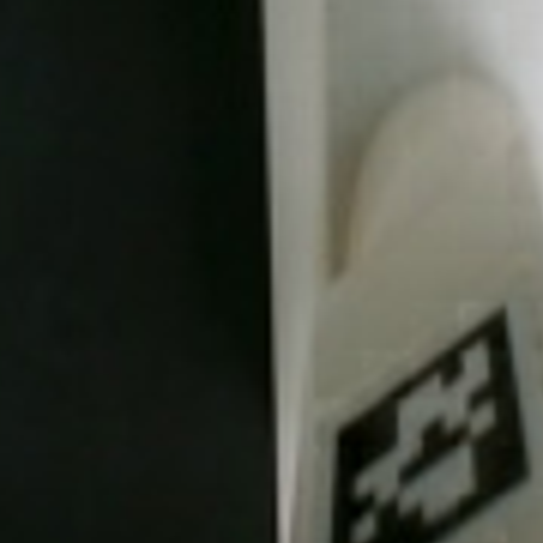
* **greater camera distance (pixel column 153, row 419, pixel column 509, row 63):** pixel column 153, row 419
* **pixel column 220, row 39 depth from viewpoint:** 15.3 centimeters
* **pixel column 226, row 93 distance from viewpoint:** 15.5 centimeters
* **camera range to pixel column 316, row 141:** 15.0 centimeters
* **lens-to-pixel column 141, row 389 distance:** 16.9 centimeters
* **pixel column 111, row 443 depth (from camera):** 17.2 centimeters
